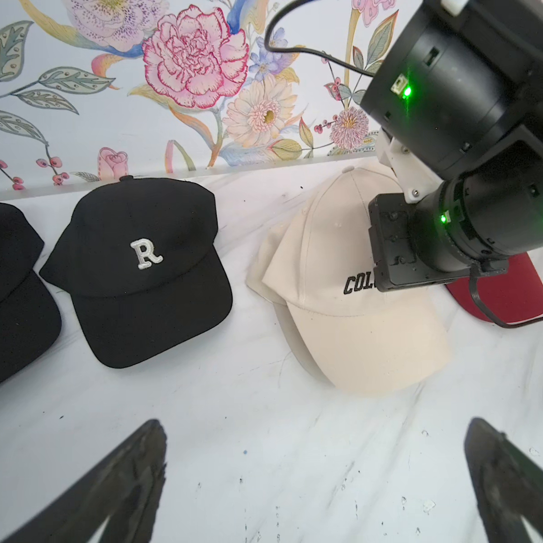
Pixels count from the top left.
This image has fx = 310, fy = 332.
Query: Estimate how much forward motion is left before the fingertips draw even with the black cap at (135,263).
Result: 24.8cm
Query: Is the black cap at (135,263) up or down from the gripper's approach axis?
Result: down
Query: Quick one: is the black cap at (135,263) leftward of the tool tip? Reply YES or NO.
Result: YES
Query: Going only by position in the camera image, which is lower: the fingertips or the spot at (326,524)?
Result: the spot at (326,524)
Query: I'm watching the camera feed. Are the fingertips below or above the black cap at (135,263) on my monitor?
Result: below
